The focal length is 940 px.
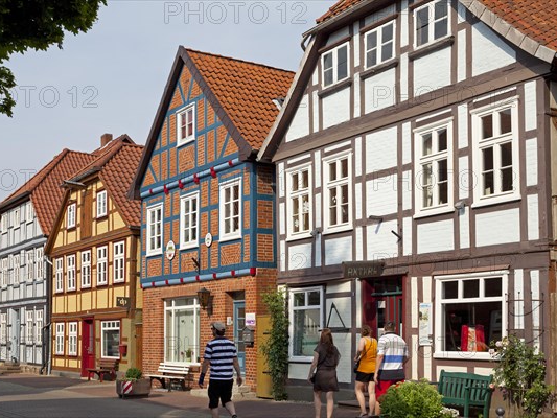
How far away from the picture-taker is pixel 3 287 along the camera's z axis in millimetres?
46798

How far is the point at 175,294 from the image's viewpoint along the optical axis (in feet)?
86.5

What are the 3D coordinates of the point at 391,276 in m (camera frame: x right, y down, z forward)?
(2.19, 1.31, 18.34)

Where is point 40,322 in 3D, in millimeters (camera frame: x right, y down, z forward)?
(-10367, 4934, 40934)

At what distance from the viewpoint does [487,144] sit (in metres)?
16.0

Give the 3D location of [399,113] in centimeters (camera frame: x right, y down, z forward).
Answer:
(233, -184, 1816)

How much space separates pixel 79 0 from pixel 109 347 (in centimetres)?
2352

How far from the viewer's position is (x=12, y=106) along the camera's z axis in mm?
12059

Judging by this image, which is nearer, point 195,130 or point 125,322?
point 195,130

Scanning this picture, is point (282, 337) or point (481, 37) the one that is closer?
point (481, 37)

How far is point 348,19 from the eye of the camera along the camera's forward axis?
1969 centimetres

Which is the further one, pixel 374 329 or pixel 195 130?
pixel 195 130

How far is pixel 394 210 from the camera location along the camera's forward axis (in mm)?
18233

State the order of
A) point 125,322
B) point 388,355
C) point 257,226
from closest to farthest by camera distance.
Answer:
point 388,355 → point 257,226 → point 125,322

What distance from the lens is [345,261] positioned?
19.0 meters

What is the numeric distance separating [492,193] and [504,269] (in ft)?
4.25

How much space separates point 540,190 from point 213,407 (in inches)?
239

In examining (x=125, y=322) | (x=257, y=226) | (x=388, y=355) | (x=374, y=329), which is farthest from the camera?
(x=125, y=322)

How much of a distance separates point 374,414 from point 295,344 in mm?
5479

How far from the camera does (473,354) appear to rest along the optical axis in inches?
632

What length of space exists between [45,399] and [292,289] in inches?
266

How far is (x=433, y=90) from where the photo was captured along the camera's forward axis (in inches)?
686

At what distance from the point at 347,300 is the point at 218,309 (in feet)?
17.3
